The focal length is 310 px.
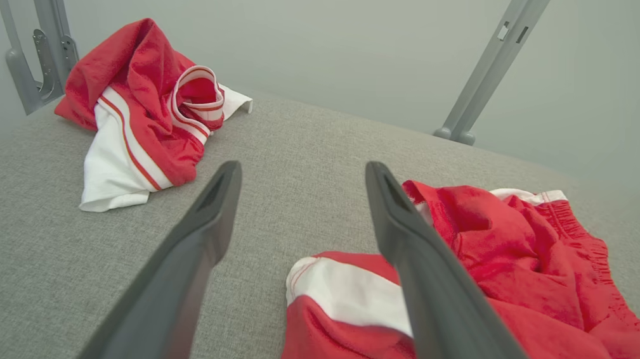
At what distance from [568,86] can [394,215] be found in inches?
30.92

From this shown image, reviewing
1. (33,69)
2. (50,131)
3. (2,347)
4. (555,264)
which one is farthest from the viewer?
(33,69)

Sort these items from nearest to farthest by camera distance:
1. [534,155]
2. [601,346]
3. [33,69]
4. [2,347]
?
[2,347], [601,346], [33,69], [534,155]

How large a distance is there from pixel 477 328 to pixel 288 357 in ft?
0.436

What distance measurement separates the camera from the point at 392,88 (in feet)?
2.243

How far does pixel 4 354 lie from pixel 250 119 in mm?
274

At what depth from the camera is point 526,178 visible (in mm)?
405

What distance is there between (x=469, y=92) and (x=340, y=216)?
0.557 m

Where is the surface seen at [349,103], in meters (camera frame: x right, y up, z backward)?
(0.067, 0.177, -0.712)

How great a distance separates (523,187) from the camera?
0.382 metres

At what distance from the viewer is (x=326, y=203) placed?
0.276m

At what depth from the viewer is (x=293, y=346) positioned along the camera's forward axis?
0.549 ft

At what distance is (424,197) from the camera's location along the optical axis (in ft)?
0.942

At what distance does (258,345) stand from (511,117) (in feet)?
2.445

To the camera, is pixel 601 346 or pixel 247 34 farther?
pixel 247 34

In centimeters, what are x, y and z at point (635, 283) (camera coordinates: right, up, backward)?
(28.9, -9.6, -29.8)

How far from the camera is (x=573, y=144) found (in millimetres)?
741

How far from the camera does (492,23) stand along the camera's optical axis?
587mm

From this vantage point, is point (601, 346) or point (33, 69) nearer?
point (601, 346)

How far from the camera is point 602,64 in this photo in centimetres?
62.3

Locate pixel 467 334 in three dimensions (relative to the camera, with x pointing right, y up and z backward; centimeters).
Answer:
(2.8, -2.9, -6.2)

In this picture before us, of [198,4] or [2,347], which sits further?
[198,4]

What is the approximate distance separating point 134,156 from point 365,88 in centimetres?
56.0
